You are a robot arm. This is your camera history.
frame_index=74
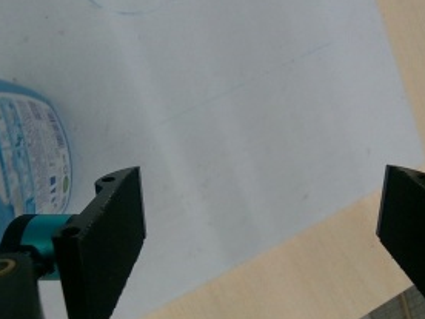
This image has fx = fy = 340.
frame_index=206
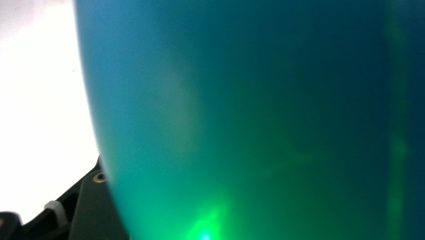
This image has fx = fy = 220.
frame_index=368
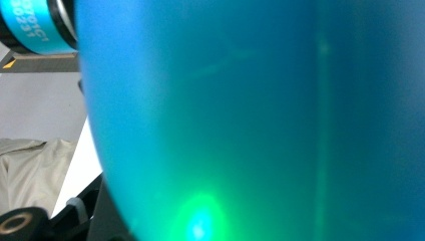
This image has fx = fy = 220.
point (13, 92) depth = 1.335 meters
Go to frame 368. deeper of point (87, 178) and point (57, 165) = point (57, 165)
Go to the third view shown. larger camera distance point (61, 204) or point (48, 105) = point (48, 105)
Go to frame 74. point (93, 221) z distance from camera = 0.072 meters
